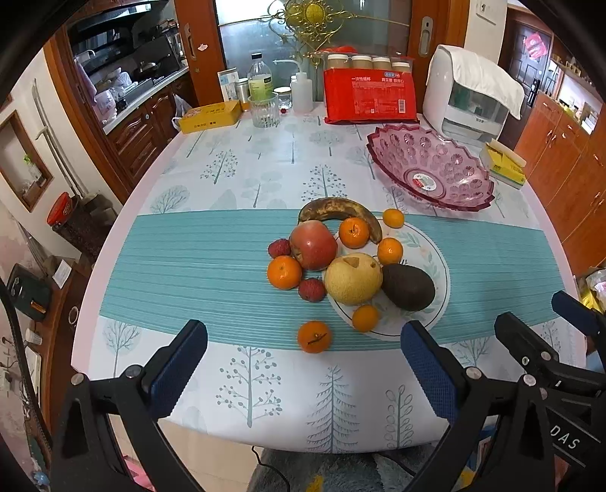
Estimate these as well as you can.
* **additional distance the point at <449, 279> beyond the point at <334, 396>:** 7.2 centimetres
* **depth to the point at <186, 111>:** 150.3 centimetres
* **camera range to the point at <327, 98>:** 50.2 centimetres
* **the point at <491, 196> depth (from camera):** 31.0 centimetres
* **range to the point at <145, 321>:** 29.4 centimetres
